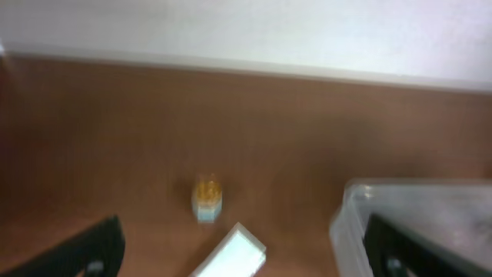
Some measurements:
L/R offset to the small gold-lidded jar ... left 0.05 m
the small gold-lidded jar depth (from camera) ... 0.35 m
